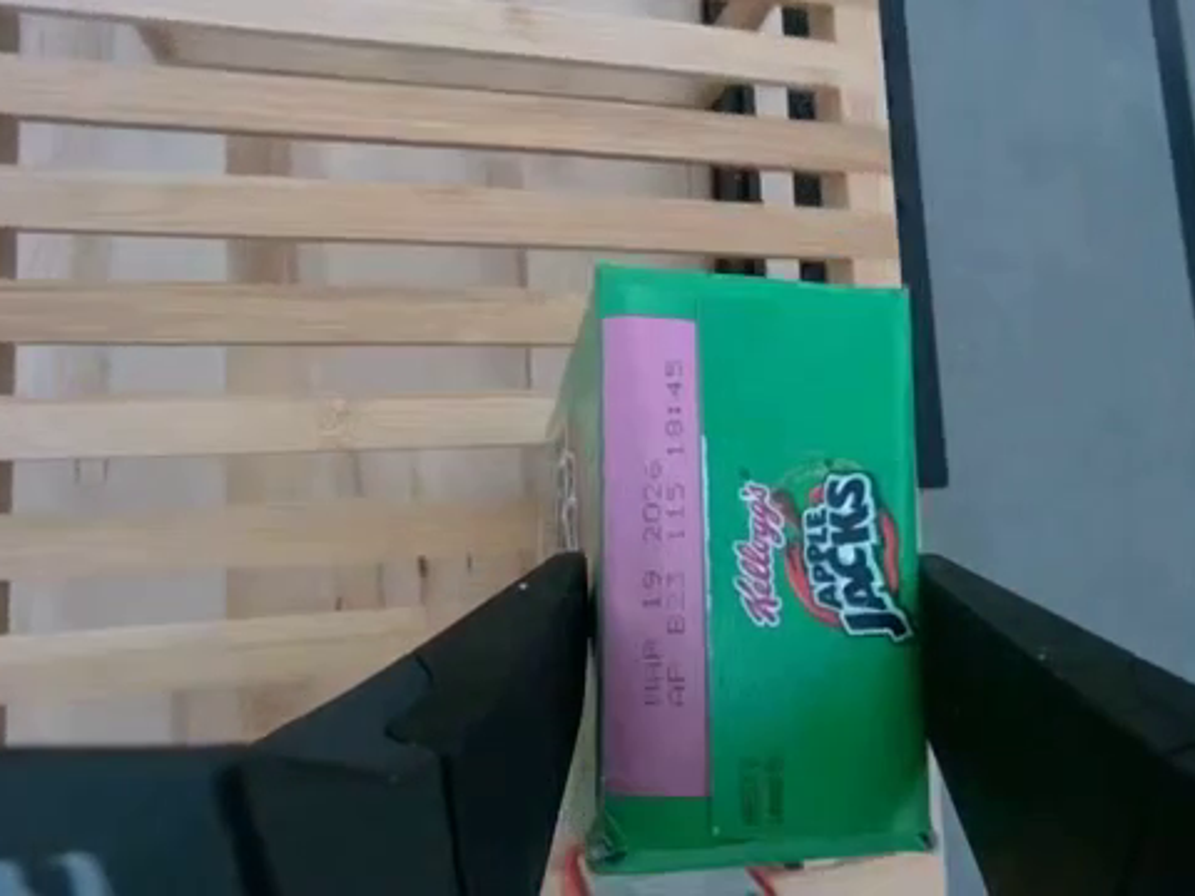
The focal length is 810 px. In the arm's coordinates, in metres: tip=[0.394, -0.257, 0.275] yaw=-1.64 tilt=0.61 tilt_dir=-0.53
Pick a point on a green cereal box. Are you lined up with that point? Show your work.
Green cereal box: pixel (733, 421)
Where the gripper would land if lowered straight down: (753, 590)
Gap right in the image ~ -0.008 m
Gap up in the image ~ 0.019 m
Image right, in the arm's axes = (cos(yaw), sin(yaw)) = (cos(-1.64), sin(-1.64)) = (-0.069, -0.998)
Image up, in the arm's axes = (-sin(yaw), cos(yaw)) = (0.998, -0.069)
Move = gap right * image right + gap up * image up = -0.008 * (-0.069, -0.998) + 0.019 * (0.998, -0.069) = (0.020, 0.007) m
Target = tip + move = (0.394, -0.257) + (0.020, 0.007) = (0.414, -0.250) m
Length of the move = sqrt(0.020**2 + 0.007**2) = 0.021 m
Lined up (within 0.02 m)? 0.021 >= 0.02, so no
